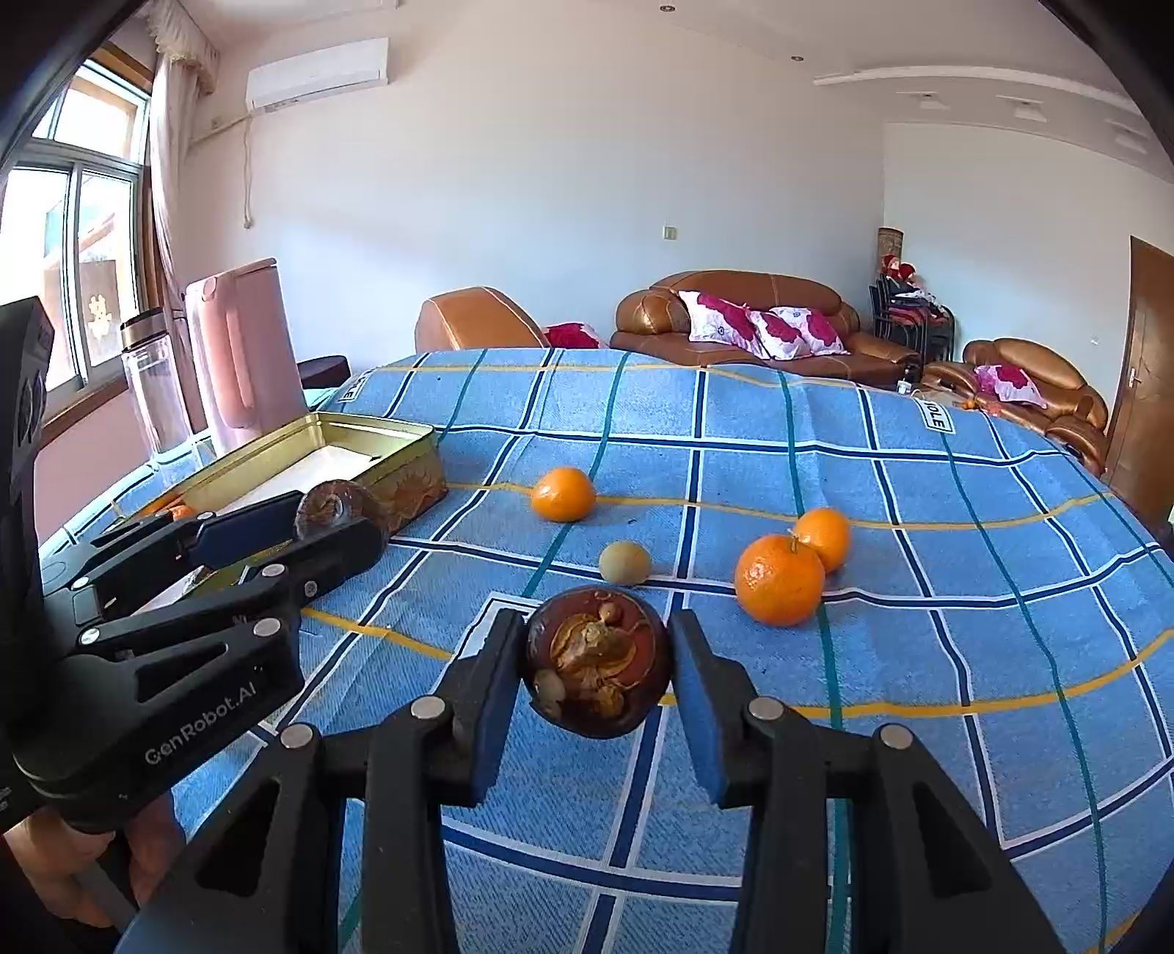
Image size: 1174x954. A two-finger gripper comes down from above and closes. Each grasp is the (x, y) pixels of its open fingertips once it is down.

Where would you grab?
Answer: [[723, 598], [825, 594]]

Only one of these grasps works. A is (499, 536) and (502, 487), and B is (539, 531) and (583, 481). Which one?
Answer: B

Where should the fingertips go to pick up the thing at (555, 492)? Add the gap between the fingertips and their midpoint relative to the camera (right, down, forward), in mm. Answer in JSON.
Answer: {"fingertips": [[508, 498], [626, 507]], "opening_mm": 82, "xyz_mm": [-18, -2, 299]}

